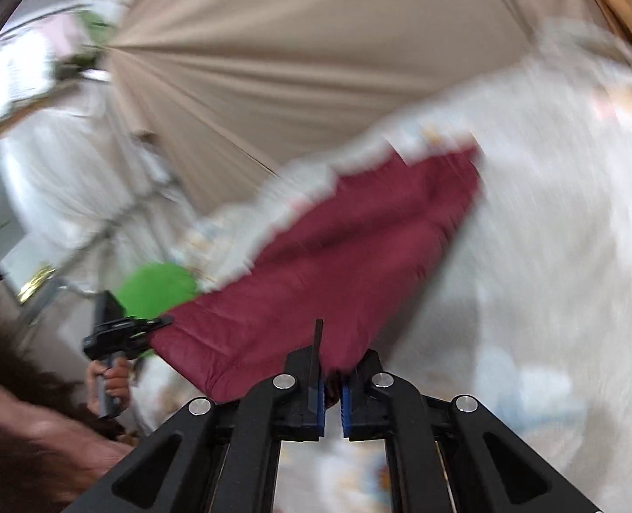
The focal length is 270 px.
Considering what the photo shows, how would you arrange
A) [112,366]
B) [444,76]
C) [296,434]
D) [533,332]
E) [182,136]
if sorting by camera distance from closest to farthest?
1. [296,434]
2. [533,332]
3. [112,366]
4. [444,76]
5. [182,136]

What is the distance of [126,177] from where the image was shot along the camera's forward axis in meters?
0.854

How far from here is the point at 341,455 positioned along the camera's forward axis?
0.218 metres

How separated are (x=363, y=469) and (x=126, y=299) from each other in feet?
2.721

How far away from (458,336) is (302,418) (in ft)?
0.623

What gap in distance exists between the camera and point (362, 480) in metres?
0.185

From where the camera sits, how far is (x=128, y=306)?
0.689 meters

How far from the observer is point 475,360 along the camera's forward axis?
17.9cm

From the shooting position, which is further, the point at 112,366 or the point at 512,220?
the point at 112,366

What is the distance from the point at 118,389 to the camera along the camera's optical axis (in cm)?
30.8

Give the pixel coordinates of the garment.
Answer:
[342,247]

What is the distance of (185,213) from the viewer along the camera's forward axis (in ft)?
3.462

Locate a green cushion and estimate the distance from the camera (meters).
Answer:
(158, 286), 0.757 meters

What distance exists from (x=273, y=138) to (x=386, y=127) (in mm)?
382

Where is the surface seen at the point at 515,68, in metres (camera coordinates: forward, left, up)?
(0.449, -0.528, 0.519)

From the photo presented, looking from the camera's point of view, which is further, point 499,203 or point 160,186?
point 160,186

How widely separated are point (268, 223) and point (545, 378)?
860 mm

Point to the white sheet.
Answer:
(569, 229)

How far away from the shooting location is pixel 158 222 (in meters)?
0.938

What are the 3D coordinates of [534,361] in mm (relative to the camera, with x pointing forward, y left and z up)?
(140, -160, -77)
